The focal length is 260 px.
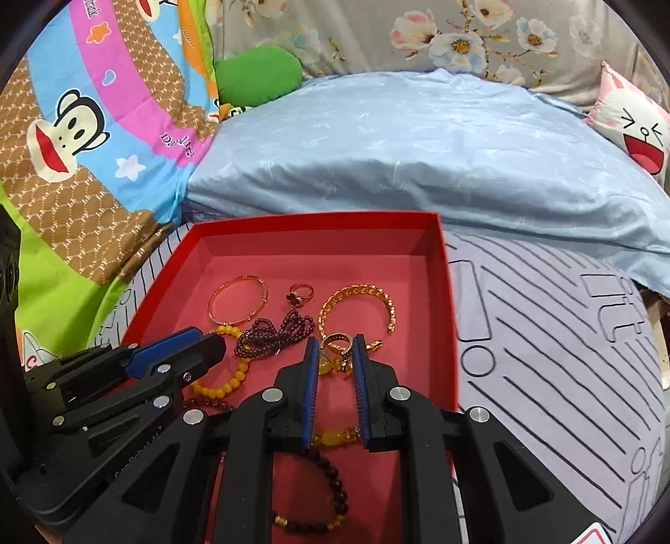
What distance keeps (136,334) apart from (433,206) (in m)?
0.36

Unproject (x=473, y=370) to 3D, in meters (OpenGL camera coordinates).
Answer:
(0.093, -0.061, -0.152)

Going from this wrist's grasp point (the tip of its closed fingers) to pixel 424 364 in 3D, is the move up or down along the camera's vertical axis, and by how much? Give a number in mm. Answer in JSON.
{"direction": "down", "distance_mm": 19}

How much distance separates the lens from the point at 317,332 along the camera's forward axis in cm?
19.5

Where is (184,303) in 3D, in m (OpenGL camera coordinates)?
(-0.157, -0.022, -0.235)

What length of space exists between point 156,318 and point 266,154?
0.29 m

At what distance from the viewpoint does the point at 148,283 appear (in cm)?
27.9

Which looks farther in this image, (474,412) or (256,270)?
(256,270)

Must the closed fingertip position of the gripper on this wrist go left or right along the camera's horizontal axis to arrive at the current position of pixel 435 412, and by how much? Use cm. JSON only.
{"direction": "right", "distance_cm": 3.0}

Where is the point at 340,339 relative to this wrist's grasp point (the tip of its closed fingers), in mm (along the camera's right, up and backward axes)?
(2, -6, -58)

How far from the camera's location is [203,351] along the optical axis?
0.13m

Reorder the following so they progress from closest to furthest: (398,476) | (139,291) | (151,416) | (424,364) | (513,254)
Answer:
1. (151,416)
2. (398,476)
3. (424,364)
4. (513,254)
5. (139,291)

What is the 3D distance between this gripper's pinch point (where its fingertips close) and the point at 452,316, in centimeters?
6.4

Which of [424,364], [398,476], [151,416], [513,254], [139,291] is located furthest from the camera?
[139,291]

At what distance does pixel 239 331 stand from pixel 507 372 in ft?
0.68

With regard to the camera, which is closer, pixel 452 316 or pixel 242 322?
pixel 452 316

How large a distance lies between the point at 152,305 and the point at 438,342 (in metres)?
0.24

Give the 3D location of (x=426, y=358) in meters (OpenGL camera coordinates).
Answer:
(0.061, -0.053, -0.165)

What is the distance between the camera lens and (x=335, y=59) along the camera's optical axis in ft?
2.43

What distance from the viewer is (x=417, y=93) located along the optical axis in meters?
0.54

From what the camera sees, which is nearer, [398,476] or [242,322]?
[398,476]

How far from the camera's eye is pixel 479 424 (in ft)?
0.20

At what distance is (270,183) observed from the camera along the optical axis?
0.35m

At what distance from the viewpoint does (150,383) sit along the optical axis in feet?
0.27

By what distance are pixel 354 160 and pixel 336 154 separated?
1.27 inches

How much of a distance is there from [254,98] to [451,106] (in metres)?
0.66

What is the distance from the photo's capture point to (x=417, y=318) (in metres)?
0.19
